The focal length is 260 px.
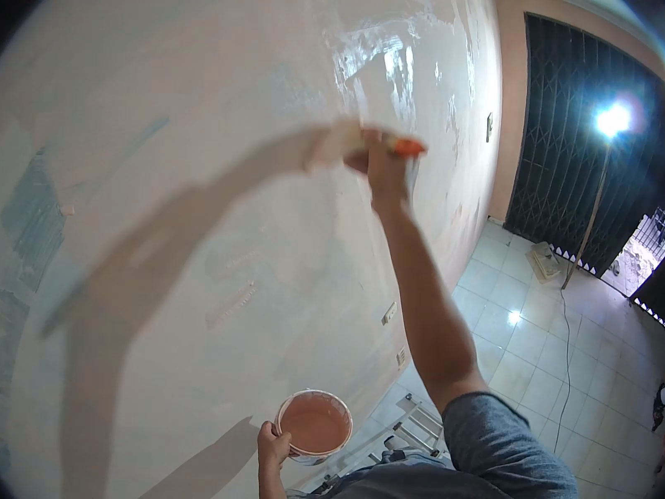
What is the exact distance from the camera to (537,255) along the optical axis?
7.245 ft

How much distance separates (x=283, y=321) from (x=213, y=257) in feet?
0.78

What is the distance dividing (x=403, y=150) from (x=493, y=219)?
10.274 feet

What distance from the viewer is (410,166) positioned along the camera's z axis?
11.67 inches

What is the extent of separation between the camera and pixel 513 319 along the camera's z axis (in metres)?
2.12

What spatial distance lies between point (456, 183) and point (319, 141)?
1.00 metres

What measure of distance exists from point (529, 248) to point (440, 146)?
2441mm

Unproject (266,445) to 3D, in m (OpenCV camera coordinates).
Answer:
(-0.137, 0.401, 0.402)

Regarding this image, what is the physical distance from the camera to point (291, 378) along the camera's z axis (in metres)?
0.63

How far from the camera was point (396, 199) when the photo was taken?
0.970ft

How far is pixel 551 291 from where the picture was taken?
1.91 m

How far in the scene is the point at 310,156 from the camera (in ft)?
1.33

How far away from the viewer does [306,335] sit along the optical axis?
608 millimetres

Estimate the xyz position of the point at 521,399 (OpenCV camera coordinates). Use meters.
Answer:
(1.732, 1.324, 1.548)

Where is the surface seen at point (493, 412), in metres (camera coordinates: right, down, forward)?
(0.173, 0.170, 0.192)

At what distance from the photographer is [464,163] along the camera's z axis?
45.01 inches
